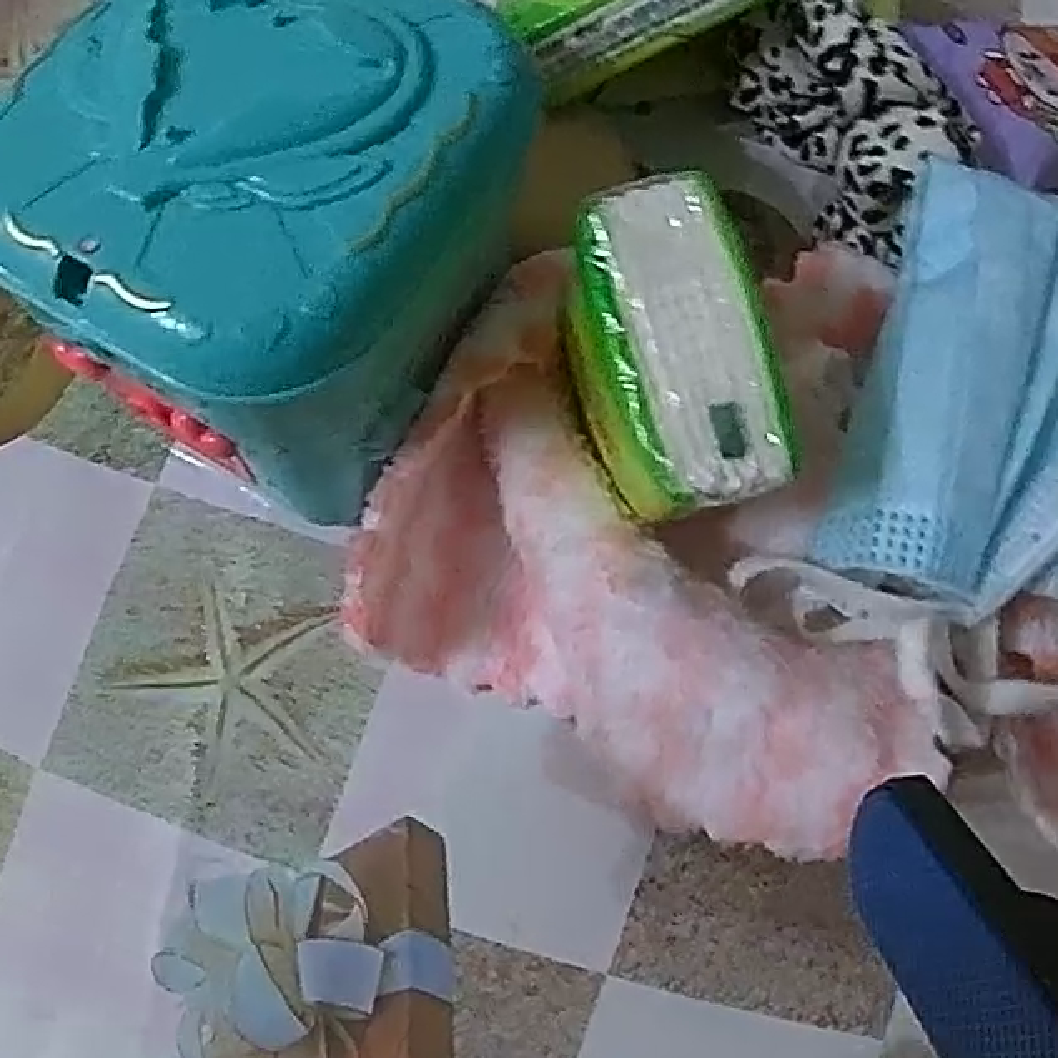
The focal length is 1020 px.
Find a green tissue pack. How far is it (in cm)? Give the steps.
Location: (682, 346)
Opposite edges: (623, 186), (713, 509)
Span in pixels = sqrt((713 - 623)^2 + (509 - 186)^2) = 335 px
Real span: about 4.8 cm
Distance from the camera = focal length * real span / span in pixels = 1020 * 4.8 / 335 = 14.6 cm
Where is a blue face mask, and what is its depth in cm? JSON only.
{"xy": [1030, 381], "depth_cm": 16.0}
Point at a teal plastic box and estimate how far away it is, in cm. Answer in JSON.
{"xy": [235, 213], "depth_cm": 13.9}
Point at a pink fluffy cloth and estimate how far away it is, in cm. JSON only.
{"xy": [647, 647], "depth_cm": 16.1}
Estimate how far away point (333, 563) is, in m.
0.212
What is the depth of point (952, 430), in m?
0.159
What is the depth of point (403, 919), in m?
0.188
